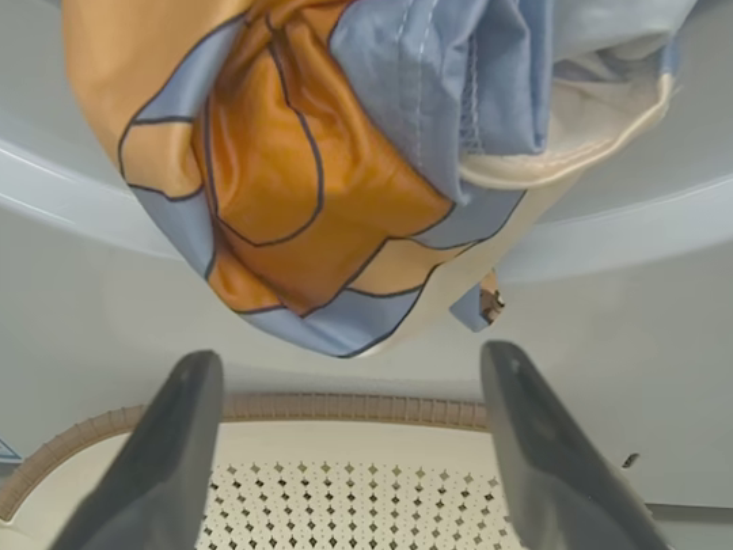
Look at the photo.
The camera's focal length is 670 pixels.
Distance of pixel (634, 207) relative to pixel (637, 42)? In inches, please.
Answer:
4.0
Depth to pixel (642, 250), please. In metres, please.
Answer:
0.235
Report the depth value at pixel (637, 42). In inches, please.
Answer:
5.6
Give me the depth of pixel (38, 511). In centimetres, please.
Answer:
29.1
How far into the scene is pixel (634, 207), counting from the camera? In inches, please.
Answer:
9.2
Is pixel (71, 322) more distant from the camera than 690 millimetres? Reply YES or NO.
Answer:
NO.
